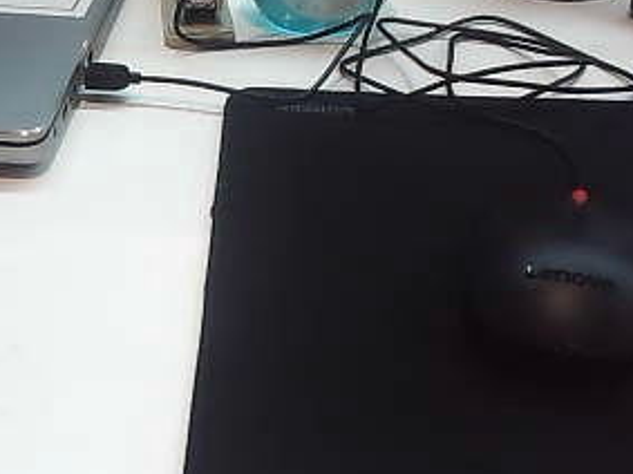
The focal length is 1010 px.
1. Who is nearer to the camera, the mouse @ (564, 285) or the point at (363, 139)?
the mouse @ (564, 285)
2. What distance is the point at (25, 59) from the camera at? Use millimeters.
approximately 471 millimeters
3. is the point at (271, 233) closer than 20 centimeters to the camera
no
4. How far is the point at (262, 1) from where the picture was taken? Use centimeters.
approximately 56.5 centimeters
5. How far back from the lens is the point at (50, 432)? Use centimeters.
approximately 29.5 centimeters
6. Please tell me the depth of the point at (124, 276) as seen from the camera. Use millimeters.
approximately 367 millimeters
